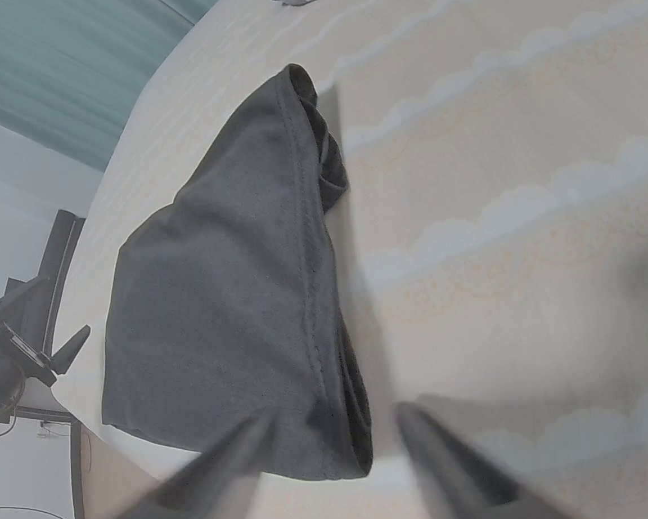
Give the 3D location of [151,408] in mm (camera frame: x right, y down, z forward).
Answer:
(-142, 122, 204)

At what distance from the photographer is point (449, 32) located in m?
0.134

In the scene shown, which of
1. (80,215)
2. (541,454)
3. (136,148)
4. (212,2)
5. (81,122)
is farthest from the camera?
(80,215)

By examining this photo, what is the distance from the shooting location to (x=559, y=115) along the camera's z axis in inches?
3.49

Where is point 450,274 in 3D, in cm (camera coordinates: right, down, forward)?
(4.6, 0.5, 10.2)

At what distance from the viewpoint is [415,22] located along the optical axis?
15.4cm

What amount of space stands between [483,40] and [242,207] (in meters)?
0.165

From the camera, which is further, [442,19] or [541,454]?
[442,19]

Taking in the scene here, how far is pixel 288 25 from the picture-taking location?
27.6 centimetres

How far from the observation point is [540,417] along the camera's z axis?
0.069m

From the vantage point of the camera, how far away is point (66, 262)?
1801mm

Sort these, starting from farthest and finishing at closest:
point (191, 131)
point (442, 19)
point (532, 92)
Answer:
point (191, 131) → point (442, 19) → point (532, 92)

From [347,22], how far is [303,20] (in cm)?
8.8

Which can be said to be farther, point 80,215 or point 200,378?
point 80,215

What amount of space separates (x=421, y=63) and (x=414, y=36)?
0.100ft

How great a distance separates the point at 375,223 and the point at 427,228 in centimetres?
2.5

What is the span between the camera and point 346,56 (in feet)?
0.608

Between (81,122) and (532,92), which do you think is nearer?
(532,92)

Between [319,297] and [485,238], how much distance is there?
0.068m

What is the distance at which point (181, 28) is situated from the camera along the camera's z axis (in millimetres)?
1233

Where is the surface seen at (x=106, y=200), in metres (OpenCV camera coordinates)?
(-0.561, -0.151, 0.642)

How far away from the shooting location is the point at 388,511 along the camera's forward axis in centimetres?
8.6

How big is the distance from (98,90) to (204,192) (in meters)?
2.151
